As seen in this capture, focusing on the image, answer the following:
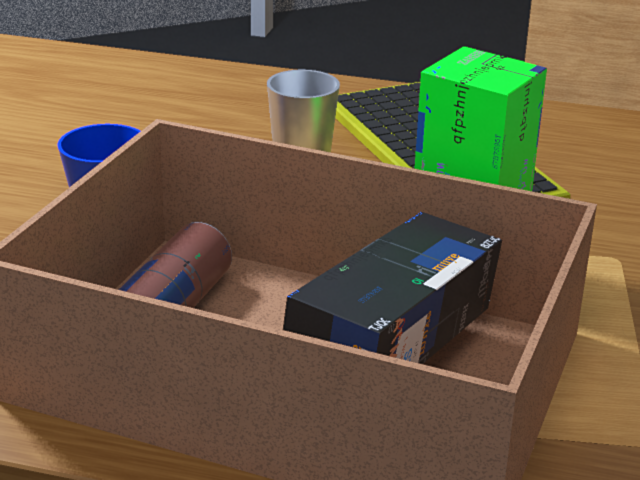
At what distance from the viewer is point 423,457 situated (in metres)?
0.77

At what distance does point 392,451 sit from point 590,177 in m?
0.55

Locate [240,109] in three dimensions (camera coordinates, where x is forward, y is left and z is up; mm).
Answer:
(1369, 89, 146)

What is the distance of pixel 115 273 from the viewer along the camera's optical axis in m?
1.03

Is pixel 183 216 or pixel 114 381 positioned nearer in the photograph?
pixel 114 381

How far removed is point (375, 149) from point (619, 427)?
471mm

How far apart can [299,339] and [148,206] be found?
0.33m

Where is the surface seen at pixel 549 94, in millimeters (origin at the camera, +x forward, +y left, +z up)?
(2223, -418, 265)

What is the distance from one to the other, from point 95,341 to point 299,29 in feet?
9.58

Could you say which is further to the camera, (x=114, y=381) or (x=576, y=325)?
(x=576, y=325)

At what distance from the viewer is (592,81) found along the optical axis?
2190 mm

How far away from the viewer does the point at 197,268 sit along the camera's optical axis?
0.98 metres

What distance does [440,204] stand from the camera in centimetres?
97.9

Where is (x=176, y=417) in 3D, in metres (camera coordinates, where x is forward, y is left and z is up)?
(0.839, 0.099, -0.122)

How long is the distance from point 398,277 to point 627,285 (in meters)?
0.29

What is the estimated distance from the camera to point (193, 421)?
835mm

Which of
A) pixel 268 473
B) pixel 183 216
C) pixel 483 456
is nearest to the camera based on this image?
pixel 483 456

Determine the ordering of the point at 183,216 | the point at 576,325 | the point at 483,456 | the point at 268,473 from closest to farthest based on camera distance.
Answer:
the point at 483,456, the point at 268,473, the point at 576,325, the point at 183,216

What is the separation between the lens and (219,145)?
3.389 feet

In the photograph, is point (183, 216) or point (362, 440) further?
point (183, 216)

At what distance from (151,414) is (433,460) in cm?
20.4

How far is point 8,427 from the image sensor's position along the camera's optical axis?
2.868 feet

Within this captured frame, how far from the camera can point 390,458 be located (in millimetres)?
784
